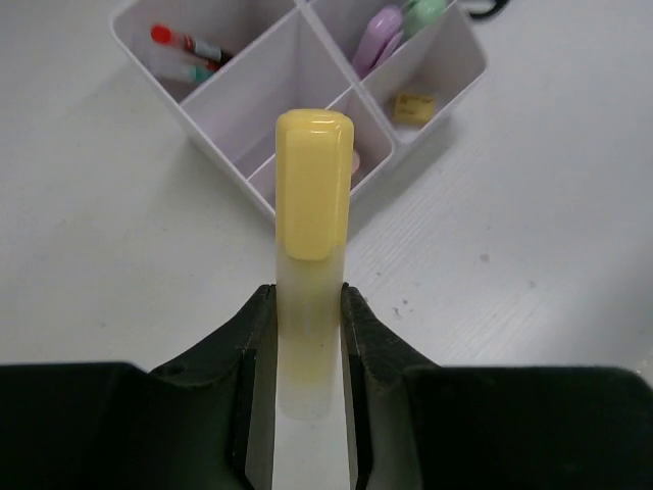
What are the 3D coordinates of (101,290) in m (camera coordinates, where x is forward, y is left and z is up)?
(0.314, 0.180, -0.031)

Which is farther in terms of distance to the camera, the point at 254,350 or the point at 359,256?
the point at 359,256

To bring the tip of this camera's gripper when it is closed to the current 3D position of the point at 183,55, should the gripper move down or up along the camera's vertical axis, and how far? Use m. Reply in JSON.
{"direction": "up", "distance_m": 0.129}

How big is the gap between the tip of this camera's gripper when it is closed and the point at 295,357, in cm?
2.8

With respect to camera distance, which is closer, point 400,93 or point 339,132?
point 339,132

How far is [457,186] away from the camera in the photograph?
345mm

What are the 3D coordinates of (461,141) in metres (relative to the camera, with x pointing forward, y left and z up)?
(0.351, -0.117, 0.096)

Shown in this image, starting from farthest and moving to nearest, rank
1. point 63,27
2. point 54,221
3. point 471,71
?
point 63,27, point 54,221, point 471,71

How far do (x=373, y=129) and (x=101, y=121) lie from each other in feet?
0.76

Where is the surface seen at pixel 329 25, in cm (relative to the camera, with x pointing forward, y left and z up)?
(26.3, 0.0, 15.0)

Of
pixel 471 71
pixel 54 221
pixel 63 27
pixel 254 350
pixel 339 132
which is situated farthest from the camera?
pixel 63 27

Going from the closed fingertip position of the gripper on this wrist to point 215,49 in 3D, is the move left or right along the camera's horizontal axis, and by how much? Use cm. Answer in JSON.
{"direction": "left", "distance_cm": 6.7}

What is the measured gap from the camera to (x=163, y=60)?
0.22 m

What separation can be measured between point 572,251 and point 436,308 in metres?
0.13

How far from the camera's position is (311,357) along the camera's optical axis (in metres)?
0.16

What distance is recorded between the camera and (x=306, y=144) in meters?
0.12

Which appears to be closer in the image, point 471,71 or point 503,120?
point 471,71

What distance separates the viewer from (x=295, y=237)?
130mm

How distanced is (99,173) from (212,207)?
97mm

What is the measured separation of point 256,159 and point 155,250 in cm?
11.0

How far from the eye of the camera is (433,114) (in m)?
0.34

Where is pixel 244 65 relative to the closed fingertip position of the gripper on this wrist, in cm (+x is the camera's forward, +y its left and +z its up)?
(8.5, 4.4, 12.5)

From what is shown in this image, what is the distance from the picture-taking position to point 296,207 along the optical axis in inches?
4.92

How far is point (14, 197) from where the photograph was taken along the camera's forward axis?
1.044ft

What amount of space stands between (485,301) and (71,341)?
333 millimetres

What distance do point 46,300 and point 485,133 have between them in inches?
15.37

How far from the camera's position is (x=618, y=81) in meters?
0.37
